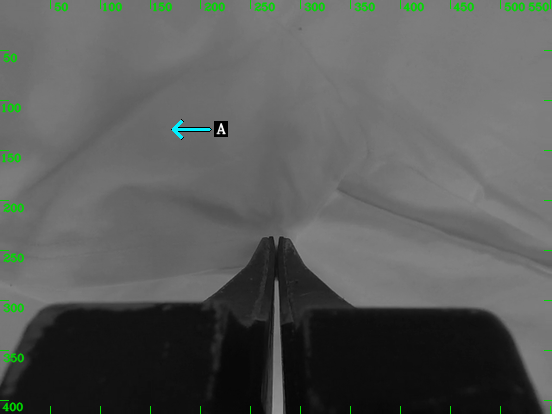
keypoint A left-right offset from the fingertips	Left: 0.05 m.
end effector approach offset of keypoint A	0.04 m.
